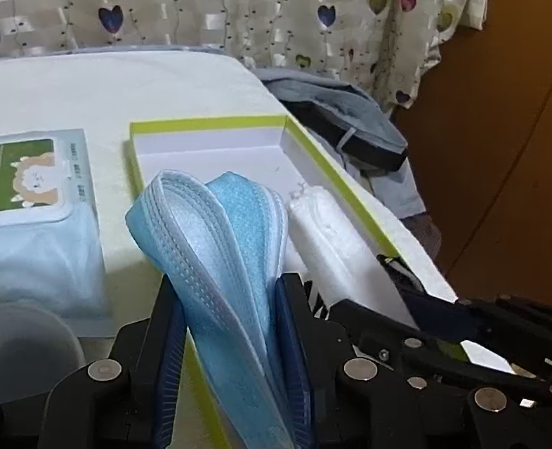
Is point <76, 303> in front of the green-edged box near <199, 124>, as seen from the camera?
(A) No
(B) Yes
(B) Yes
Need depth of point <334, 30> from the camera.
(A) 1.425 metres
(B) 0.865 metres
(B) 0.865 metres
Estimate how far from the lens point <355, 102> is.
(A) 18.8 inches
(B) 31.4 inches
(B) 31.4 inches
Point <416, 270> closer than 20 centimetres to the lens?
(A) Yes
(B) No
(B) No
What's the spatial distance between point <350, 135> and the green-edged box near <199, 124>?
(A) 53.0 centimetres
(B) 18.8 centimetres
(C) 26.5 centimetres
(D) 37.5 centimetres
(D) 37.5 centimetres
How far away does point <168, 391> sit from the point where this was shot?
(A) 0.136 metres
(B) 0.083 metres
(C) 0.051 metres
(B) 0.083 metres
